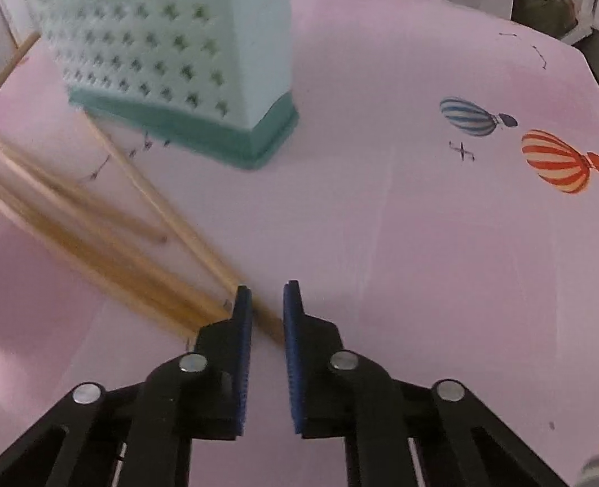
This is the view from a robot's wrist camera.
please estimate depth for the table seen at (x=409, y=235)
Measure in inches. It's about 6.2 inches away.
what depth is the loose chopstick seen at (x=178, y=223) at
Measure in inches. The depth is 6.2 inches.
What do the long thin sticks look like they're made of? They seem to be made of wood or bamboo.
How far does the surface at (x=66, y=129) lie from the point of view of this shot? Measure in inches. Close to 8.2 inches.
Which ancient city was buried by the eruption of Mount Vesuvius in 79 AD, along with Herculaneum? Pompeii
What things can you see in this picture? There are several thin wooden sticks, a pale container with a green base, a pinkish surface with small printed pictures, and a dark gripper.
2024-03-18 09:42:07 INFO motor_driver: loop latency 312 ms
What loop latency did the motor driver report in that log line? 312 ms
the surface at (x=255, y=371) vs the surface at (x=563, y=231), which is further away Looks like the surface at (x=563, y=231).
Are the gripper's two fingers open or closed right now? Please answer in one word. Open
